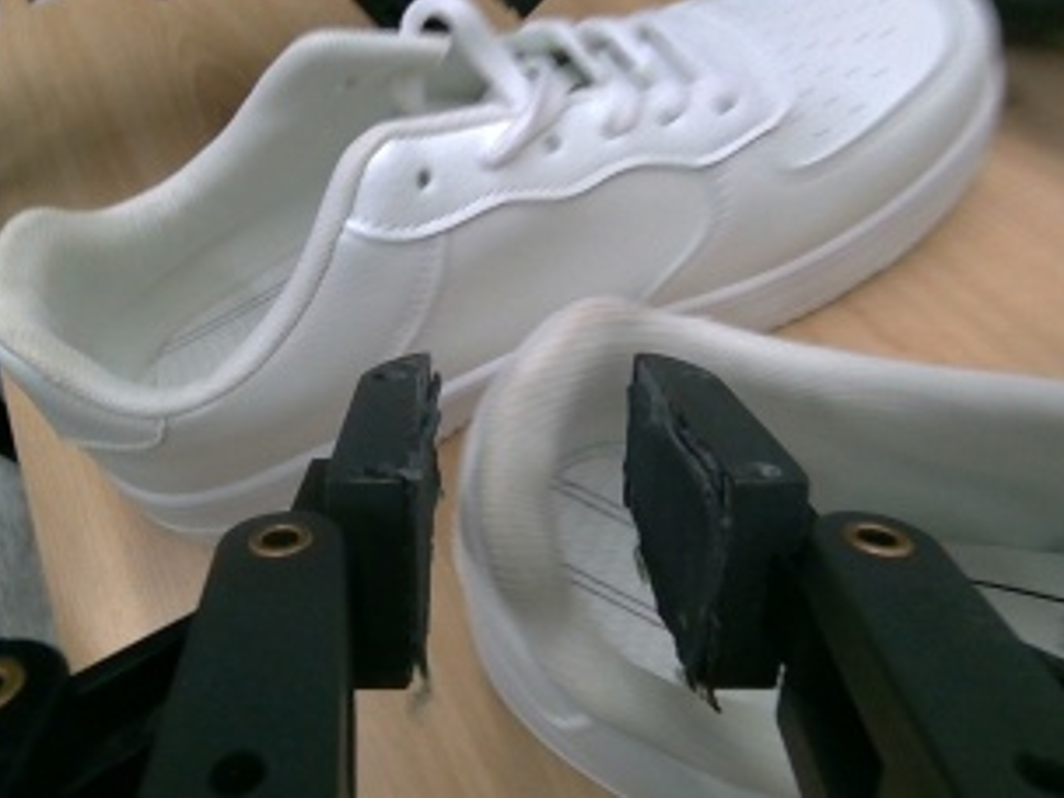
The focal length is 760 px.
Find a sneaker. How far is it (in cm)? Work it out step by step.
Location: (698, 155)
Edges: (13, 377), (990, 13)
Size in pixels = √((990 - 13)² + (377 - 13)²) = 1043 px
Real size ≈ 25.7 cm
Depth = focal length · real size / size in pixels = 760 · 25.7 / 1043 = 18.7 cm
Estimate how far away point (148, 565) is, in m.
0.236
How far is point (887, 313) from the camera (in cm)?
22.0
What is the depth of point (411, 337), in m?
0.173
